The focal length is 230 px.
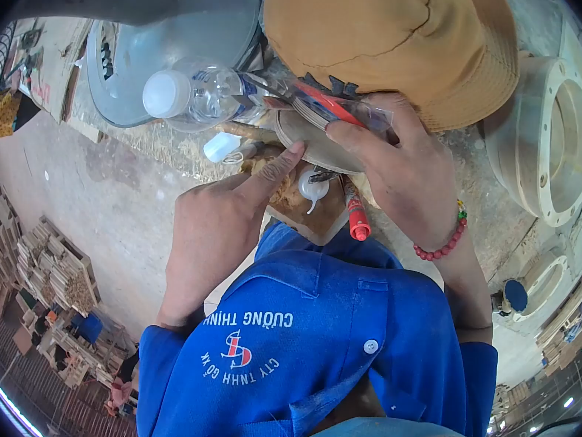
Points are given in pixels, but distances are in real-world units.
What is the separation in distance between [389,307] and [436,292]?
0.07 metres

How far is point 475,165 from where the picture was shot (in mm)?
298

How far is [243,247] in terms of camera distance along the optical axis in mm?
186

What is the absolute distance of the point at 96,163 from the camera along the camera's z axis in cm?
122.8

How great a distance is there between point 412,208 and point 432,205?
0.054 ft

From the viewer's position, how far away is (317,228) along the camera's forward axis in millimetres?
313

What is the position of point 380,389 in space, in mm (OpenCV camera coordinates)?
(66, 127, 123)

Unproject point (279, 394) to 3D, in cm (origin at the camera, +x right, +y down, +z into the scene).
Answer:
(-0.9, 13.1, 13.3)

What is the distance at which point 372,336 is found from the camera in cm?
15.6

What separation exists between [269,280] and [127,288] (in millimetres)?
2654

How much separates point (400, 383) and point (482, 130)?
39.5cm

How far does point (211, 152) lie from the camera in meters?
0.30

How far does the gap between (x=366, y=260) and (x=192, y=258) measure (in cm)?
22.8

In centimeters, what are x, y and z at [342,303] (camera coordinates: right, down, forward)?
(4.3, 7.0, 17.5)

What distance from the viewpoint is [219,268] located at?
0.18 meters

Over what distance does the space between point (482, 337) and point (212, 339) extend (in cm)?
34.1

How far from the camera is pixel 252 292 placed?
0.603 ft

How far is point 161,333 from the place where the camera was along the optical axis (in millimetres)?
219
